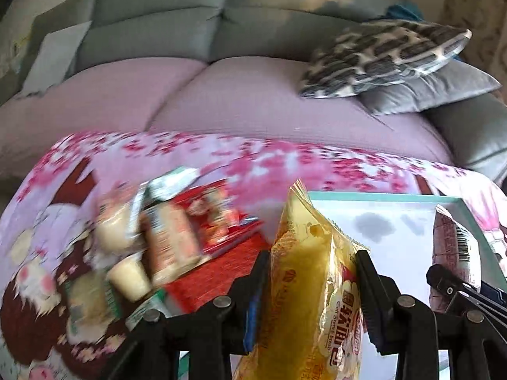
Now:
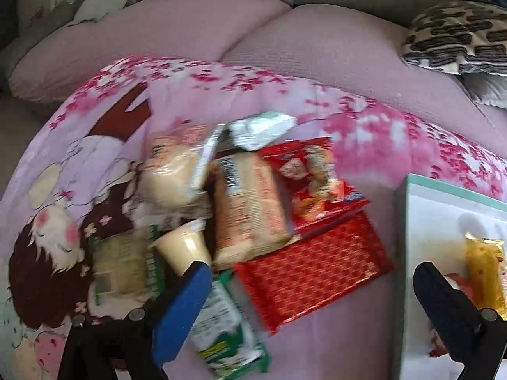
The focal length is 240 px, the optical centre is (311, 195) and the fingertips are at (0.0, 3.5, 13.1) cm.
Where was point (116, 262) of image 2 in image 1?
[84, 295]
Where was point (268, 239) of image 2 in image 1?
[185, 261]
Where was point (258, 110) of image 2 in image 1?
[173, 168]
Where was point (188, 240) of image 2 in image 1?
[131, 269]
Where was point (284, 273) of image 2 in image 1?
[200, 284]
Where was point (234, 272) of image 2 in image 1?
[167, 290]
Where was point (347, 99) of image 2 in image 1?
[247, 144]
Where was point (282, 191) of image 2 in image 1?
[194, 225]
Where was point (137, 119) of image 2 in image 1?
[86, 187]
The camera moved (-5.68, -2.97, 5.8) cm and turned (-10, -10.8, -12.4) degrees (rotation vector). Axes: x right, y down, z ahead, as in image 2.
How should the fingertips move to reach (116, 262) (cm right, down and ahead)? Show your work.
In image 1: (84, 295)
Lens distortion: too large to triangulate
Depth: about 13.7 cm
Right of the camera: about -15.3 cm
Down from the camera: about 5.2 cm
Offset = (right, down, depth) - fingertips = (-15.3, 5.2, 13.7) - (0.0, 3.5, 13.1) = (-15.3, 1.7, 0.6) cm
Would closing now pinch that exact spot? no
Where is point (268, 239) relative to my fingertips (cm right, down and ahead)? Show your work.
In image 1: (185, 261)
Lens distortion: too large to triangulate
Depth: about 17.2 cm
Right of the camera = (x - centre x) * depth / focal length = (268 - 311) * 17.2 / 240 = -3.1 cm
Down from the camera = (y - centre y) * depth / focal length = (239 - 195) * 17.2 / 240 = 3.2 cm
Offset = (right, down, depth) - fingertips = (-3.1, 3.2, 17.2) - (0.0, 3.5, 13.1) = (-3.1, -0.3, 4.1) cm
Would closing now pinch that exact spot? no
